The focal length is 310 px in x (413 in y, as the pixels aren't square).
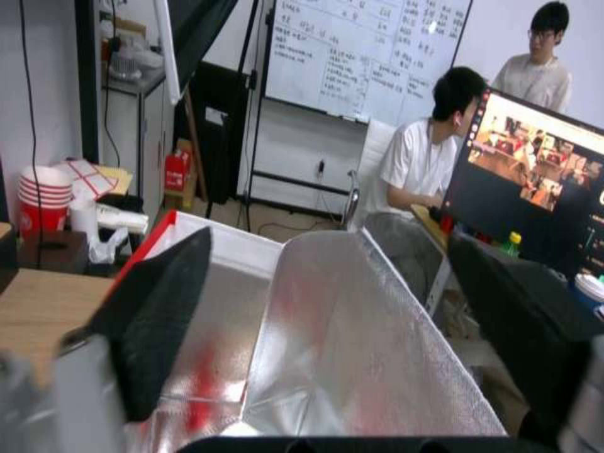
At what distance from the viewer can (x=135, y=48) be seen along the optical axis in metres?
1.613

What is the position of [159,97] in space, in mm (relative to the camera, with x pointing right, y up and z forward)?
(-894, 599, 1862)

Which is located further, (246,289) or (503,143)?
(503,143)

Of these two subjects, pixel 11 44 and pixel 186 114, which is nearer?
pixel 11 44

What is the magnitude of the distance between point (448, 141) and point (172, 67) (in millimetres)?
1384

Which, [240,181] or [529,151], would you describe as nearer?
[529,151]

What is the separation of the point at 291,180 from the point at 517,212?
188.4 cm

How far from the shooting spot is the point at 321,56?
2.217m

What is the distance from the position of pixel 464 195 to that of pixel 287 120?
1667 mm

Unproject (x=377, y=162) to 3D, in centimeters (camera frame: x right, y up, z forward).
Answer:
(45.5, 30.0, 188.6)

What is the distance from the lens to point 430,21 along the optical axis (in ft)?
7.308

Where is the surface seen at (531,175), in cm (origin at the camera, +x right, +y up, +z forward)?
(77.6, 13.1, 103.0)

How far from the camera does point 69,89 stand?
983 mm

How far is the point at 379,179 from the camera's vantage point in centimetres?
172.2

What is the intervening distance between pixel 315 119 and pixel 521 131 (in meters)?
1.714

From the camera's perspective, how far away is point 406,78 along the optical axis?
2.359m

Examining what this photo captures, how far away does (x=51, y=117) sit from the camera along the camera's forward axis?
90.1 centimetres

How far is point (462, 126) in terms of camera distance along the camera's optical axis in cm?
152.1

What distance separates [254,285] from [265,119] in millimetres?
2258

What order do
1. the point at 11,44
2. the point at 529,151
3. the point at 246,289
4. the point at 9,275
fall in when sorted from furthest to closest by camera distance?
the point at 529,151
the point at 11,44
the point at 9,275
the point at 246,289

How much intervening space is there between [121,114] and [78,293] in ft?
3.632

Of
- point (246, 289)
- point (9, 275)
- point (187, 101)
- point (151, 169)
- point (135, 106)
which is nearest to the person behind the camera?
point (246, 289)

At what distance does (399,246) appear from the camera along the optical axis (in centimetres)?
163.0
